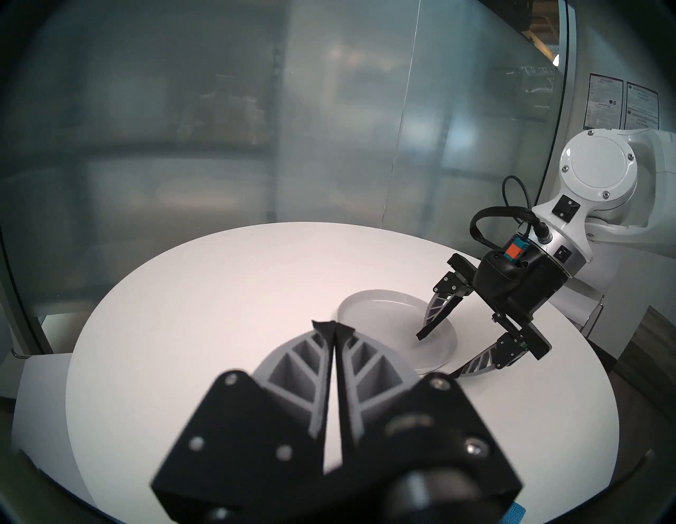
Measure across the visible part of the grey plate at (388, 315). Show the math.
Actual size ≈ 18.4 cm
Edge pixels: (354, 293), (451, 356)
Size in pixels = sqrt((451 - 354)^2 + (356 - 293)^2) = 116 px
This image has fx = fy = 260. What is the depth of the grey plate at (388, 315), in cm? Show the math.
Depth = focal length * actual size / size in pixels = 260 * 18.4 / 116 = 41.2 cm
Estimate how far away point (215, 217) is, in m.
0.825
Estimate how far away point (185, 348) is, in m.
0.312
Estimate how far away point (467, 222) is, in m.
1.381
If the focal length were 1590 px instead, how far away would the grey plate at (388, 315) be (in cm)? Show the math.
Depth = focal length * actual size / size in pixels = 1590 * 18.4 / 116 = 252.2 cm
